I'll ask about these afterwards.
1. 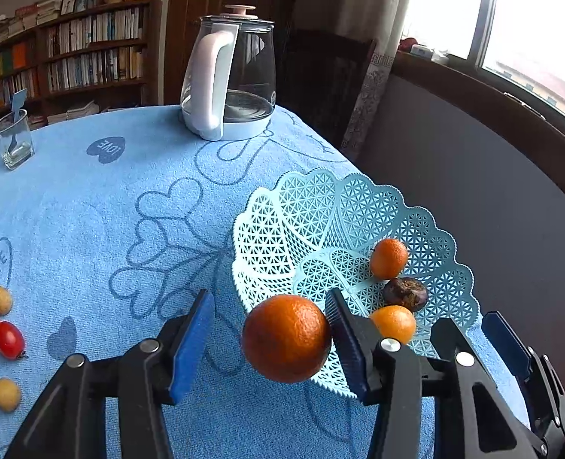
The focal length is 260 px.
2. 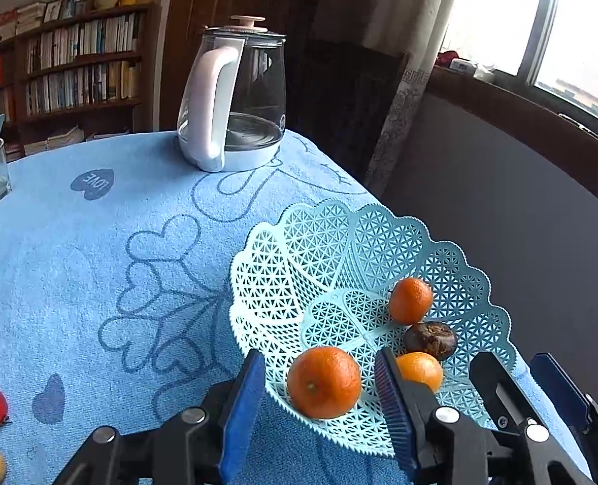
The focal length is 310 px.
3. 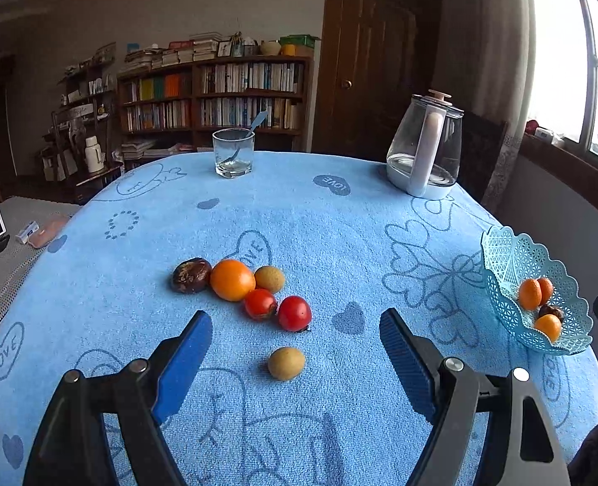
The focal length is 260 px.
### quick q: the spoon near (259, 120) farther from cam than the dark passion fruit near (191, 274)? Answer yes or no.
yes

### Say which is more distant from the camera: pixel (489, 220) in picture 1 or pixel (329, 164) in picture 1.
pixel (489, 220) in picture 1

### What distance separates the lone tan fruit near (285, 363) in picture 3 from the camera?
16.4 centimeters

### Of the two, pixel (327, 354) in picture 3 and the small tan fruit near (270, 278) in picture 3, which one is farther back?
the small tan fruit near (270, 278) in picture 3

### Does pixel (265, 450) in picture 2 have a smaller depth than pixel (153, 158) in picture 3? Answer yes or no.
yes

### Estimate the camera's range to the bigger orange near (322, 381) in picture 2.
12.6 centimeters

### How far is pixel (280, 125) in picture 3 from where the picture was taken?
164.8 centimeters

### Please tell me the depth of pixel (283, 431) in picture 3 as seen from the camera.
13.9 centimeters

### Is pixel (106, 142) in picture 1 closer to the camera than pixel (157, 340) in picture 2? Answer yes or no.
no

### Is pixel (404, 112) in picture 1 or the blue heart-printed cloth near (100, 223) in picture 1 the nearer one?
the blue heart-printed cloth near (100, 223) in picture 1

